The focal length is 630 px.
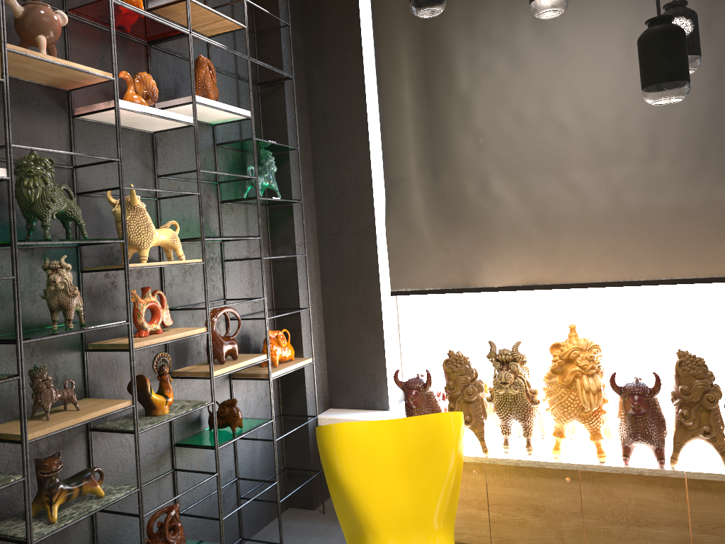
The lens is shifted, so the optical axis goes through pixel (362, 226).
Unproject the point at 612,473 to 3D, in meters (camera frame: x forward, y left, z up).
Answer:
(2.93, -1.17, -1.15)

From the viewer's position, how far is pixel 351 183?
4.17 metres

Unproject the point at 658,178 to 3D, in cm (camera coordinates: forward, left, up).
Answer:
(341, -161, 26)

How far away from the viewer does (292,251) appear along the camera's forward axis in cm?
401

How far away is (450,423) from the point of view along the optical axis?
267 centimetres

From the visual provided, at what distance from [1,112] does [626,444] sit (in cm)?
302

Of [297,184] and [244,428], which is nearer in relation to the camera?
[244,428]

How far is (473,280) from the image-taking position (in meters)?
3.83

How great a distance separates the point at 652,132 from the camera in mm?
3423

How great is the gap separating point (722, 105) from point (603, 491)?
80.9 inches

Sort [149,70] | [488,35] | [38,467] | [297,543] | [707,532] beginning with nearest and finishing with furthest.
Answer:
1. [38,467]
2. [707,532]
3. [149,70]
4. [297,543]
5. [488,35]

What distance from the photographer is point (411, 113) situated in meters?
4.00

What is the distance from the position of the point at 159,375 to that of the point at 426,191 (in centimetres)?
195

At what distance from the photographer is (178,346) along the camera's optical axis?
10.5 ft

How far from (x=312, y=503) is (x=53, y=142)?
2.67 metres

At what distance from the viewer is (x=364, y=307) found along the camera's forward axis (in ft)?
13.5

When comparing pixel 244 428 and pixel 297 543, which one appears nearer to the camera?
pixel 244 428

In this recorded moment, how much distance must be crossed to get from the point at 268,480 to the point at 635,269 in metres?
2.34

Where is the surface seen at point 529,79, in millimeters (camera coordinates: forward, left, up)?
(3692, -983, 866)

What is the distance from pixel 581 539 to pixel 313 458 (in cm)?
168

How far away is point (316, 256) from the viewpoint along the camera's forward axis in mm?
4234

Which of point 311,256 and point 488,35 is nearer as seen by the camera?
point 488,35

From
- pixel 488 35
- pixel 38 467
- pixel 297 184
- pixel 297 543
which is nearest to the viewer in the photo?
pixel 38 467
